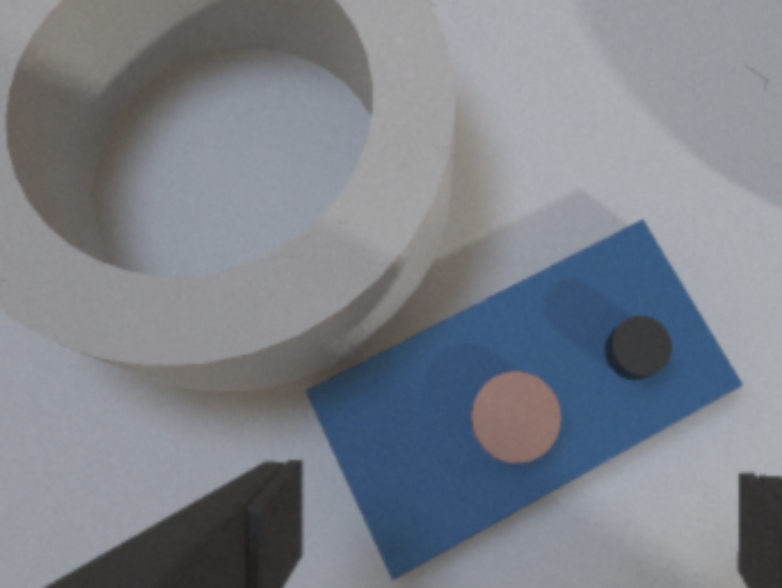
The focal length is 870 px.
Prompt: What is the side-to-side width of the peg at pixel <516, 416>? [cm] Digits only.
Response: 2.0

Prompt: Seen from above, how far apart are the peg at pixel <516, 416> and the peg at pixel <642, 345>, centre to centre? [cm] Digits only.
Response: 3.3

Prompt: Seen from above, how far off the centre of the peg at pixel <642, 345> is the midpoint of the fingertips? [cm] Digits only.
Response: 4.8

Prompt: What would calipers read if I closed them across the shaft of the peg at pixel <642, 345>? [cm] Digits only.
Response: 1.4

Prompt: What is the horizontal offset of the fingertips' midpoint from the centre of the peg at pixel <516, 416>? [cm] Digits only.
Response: 2.0

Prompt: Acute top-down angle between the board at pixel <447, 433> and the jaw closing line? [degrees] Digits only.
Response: 29

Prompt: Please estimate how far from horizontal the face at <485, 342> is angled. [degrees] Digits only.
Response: 0

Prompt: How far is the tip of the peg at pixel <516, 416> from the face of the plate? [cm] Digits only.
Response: 0.7

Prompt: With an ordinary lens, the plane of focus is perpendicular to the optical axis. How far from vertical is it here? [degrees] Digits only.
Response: 77

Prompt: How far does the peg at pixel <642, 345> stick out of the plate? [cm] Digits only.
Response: 1.0

